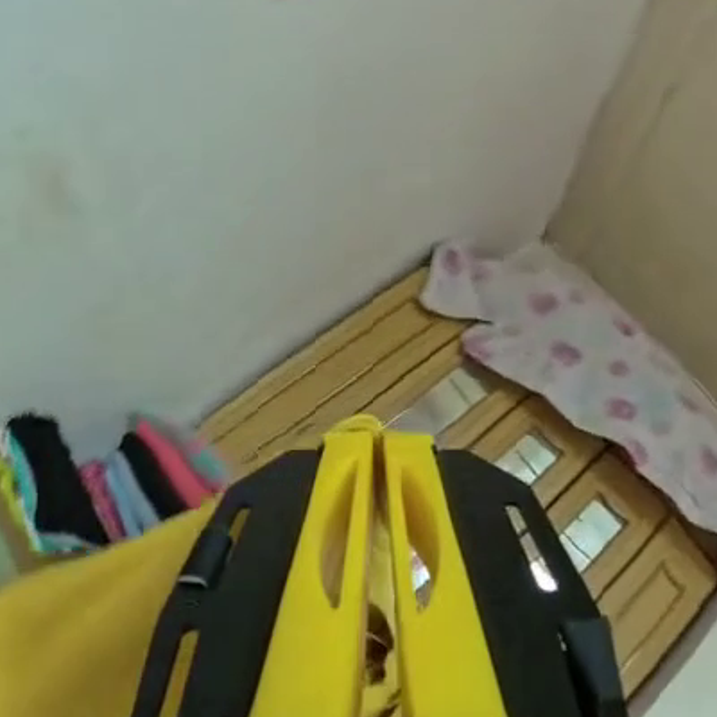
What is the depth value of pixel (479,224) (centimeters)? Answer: The depth is 205.2cm.
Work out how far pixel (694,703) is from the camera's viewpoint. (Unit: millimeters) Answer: That's 1150mm.
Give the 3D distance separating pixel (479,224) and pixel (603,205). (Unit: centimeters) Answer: Straight line: 60.3cm.
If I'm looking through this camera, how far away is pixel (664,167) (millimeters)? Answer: 1756mm, roughly.
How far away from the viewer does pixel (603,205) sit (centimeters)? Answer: The depth is 208.4cm.
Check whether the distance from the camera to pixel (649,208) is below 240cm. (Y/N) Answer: Y
